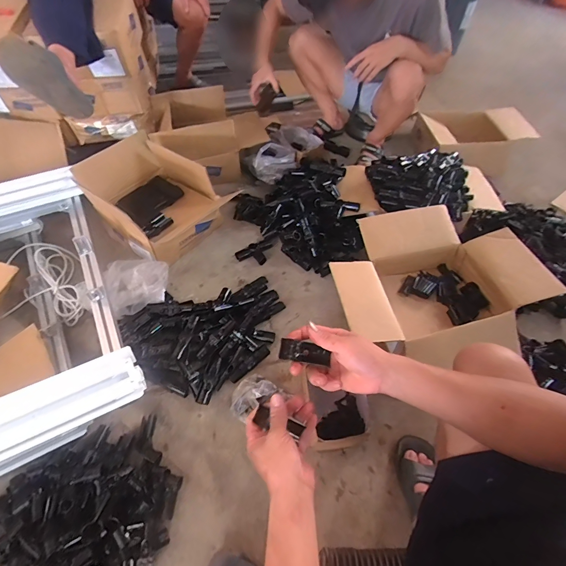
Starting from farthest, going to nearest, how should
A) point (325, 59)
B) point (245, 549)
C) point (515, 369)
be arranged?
1. point (325, 59)
2. point (245, 549)
3. point (515, 369)

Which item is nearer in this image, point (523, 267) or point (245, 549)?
point (245, 549)

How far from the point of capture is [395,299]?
1027mm

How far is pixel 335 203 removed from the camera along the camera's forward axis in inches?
45.18

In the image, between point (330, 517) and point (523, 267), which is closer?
point (330, 517)

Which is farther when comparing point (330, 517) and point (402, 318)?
point (402, 318)

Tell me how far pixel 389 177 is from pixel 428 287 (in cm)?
39.8

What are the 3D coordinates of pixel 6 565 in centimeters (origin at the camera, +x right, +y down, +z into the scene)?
(-53.1, 54.4, 64.8)

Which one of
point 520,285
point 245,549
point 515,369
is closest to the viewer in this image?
point 515,369

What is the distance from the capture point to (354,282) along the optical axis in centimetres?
91.0

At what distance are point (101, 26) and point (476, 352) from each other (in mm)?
1396

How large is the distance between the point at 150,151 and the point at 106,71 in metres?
0.276

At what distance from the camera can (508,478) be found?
465 millimetres

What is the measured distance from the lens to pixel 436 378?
1.532ft

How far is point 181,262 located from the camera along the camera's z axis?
3.698 ft

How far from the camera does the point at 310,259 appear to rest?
1126 millimetres

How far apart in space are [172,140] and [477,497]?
4.347 ft

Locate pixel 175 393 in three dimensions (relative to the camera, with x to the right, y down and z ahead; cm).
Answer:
(-27.8, 28.6, 87.2)

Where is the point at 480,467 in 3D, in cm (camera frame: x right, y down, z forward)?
(29.4, 27.5, 50.2)

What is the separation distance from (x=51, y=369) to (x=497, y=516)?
95.8 centimetres

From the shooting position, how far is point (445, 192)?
1.137 meters

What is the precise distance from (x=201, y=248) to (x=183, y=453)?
644 millimetres

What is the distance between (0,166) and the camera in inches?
47.51
